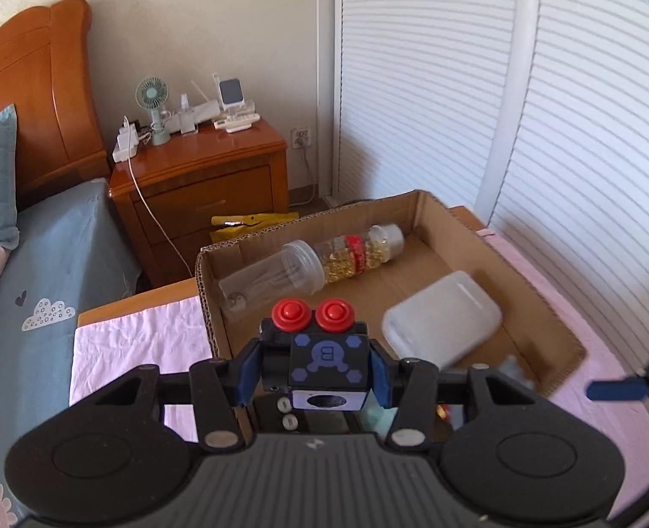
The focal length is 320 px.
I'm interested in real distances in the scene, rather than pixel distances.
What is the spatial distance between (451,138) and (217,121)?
0.649 metres

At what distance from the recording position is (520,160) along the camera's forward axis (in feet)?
1.628

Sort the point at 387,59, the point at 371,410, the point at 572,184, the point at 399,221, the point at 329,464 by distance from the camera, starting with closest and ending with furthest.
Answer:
the point at 329,464 < the point at 371,410 < the point at 399,221 < the point at 572,184 < the point at 387,59

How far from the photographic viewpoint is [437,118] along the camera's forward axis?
0.700 m

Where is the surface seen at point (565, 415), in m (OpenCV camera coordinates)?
(0.060, 0.036, 0.055)

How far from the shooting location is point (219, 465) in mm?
50

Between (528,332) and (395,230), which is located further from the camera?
(395,230)

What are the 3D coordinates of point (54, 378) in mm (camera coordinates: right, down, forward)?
(-388, 163, 311)

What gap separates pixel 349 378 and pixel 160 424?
3.09 inches

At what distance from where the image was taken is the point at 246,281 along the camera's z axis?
266mm

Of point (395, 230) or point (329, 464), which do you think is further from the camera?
point (395, 230)

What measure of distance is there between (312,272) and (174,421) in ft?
0.590

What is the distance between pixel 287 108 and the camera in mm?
1111

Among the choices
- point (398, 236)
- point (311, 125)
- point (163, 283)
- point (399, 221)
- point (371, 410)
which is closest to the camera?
point (371, 410)

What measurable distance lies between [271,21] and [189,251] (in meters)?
0.828

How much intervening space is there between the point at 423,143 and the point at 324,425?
77.5 centimetres

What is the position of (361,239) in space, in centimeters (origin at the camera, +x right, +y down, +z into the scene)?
(3.6, -2.4, 30.4)

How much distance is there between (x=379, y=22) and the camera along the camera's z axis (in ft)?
2.381

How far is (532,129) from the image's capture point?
0.445m

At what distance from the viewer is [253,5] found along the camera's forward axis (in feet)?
2.582

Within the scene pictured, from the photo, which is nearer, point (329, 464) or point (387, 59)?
point (329, 464)

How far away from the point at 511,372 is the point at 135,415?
0.771 ft

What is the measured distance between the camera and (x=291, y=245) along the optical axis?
0.285 meters
